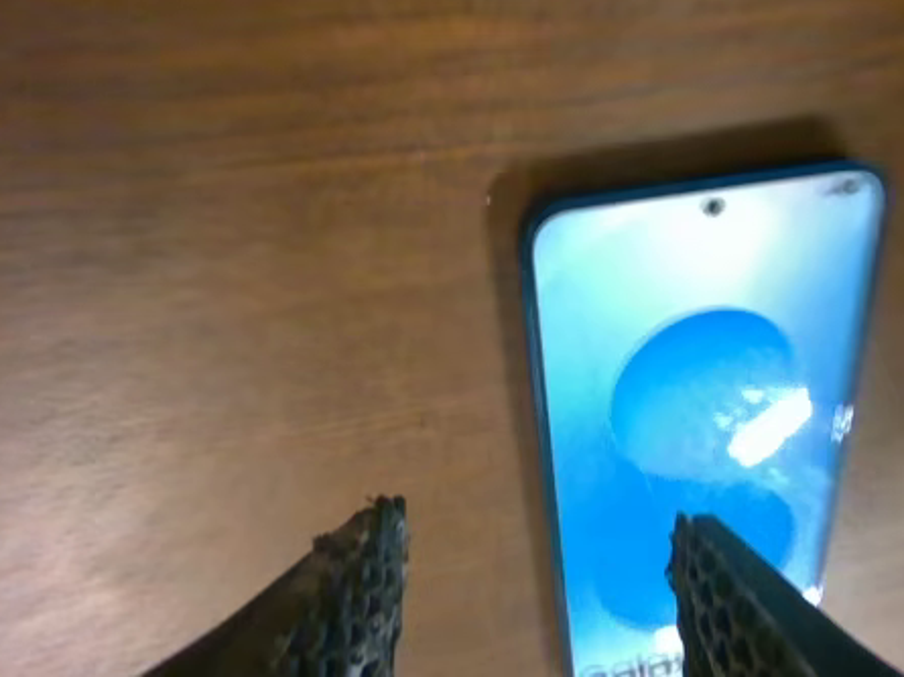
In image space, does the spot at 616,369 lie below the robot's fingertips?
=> No.
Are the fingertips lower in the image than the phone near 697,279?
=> Yes.
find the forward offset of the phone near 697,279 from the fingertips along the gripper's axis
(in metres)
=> Around 0.043 m to go.
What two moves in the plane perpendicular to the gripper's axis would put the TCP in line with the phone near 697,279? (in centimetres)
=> Shift 2.8 cm to the right and 2.3 cm up.
